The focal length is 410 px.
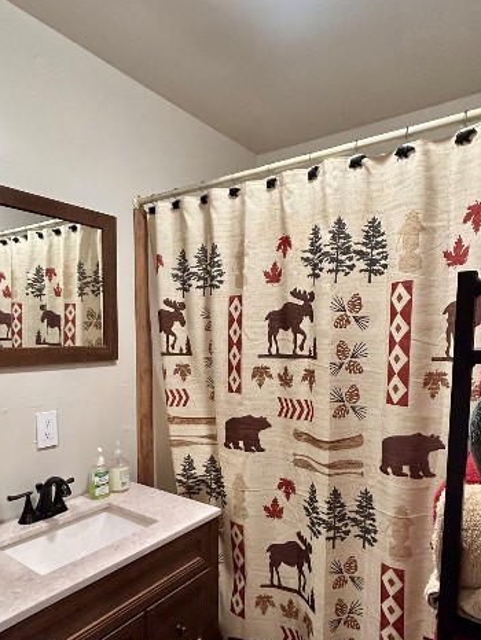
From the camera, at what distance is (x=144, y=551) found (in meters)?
1.01

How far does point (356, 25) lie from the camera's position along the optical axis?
55.1 inches

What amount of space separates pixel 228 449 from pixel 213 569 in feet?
1.34

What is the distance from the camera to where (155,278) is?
5.66 ft

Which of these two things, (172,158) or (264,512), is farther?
(172,158)

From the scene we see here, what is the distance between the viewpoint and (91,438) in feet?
4.89

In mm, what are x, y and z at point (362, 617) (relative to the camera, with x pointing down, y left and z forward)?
(972, -393, 1223)

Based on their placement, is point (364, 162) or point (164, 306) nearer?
point (364, 162)

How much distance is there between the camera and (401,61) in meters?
1.57

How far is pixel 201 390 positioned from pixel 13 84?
3.91ft

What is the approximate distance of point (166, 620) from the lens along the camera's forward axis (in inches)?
42.7

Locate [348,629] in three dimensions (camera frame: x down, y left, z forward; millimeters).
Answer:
(1041, -359, 1253)

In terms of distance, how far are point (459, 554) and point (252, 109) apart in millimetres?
1907

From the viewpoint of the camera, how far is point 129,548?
1005 mm

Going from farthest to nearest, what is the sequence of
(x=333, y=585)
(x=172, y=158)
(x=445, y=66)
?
(x=172, y=158), (x=445, y=66), (x=333, y=585)

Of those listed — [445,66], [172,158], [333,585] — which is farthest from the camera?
[172,158]

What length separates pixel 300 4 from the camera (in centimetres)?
132

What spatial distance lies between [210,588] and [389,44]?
1.91 meters

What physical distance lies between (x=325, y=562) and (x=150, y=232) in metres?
1.41

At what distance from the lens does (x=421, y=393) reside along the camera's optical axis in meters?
1.16

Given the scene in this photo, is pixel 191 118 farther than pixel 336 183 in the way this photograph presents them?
Yes

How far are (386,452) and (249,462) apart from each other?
1.64 feet

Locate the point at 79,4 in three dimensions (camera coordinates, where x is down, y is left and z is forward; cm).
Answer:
(-95, 50, 135)
